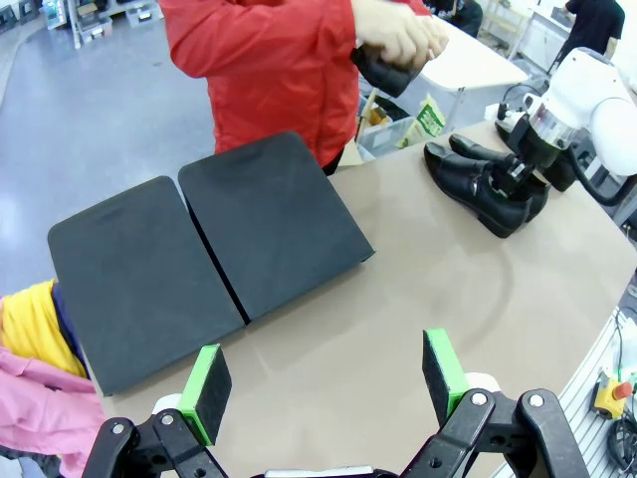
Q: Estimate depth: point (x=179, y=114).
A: 218.6 centimeters.
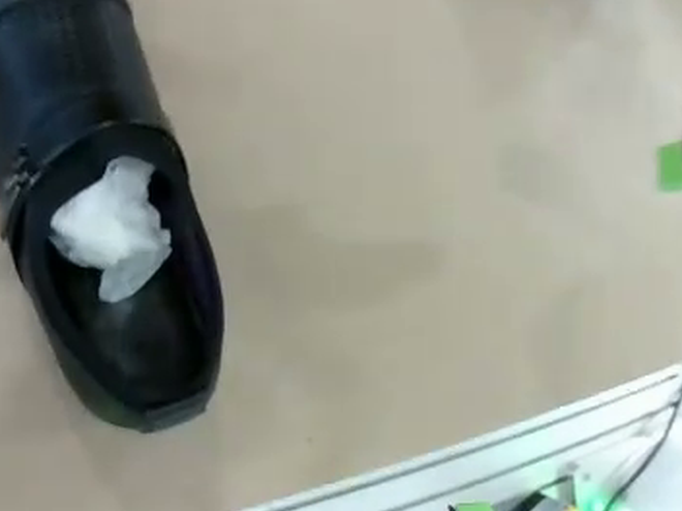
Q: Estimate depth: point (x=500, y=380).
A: 44.4 centimeters.
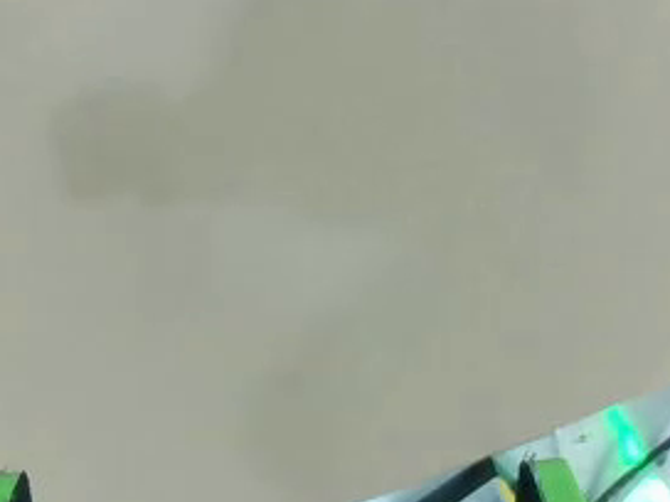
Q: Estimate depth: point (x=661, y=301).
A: 30.8 centimeters.
